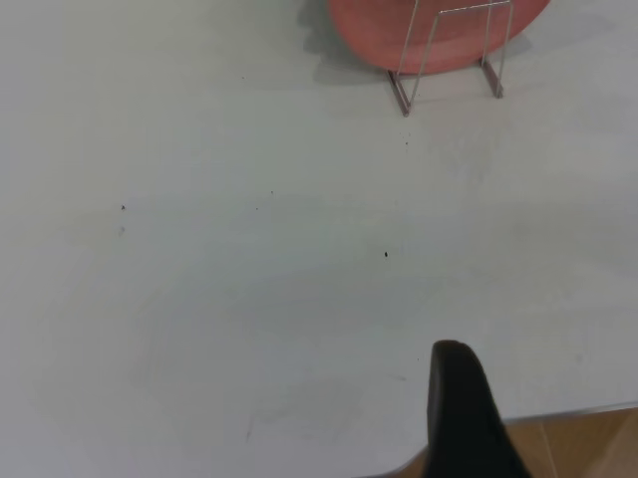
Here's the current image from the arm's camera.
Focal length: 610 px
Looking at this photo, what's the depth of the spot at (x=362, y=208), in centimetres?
49.3
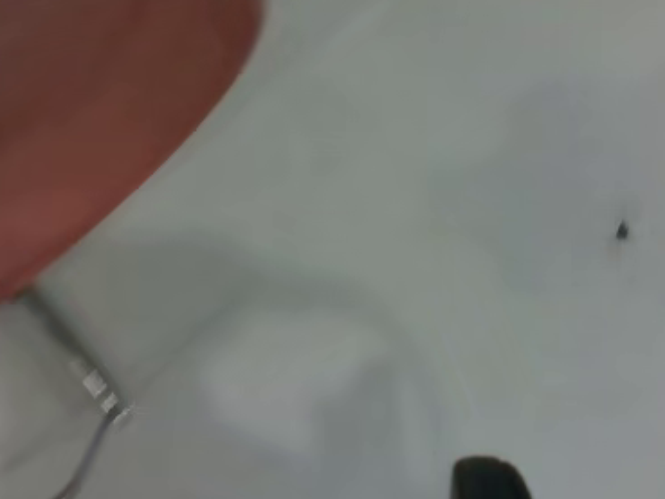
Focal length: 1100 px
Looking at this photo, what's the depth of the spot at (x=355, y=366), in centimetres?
29.8
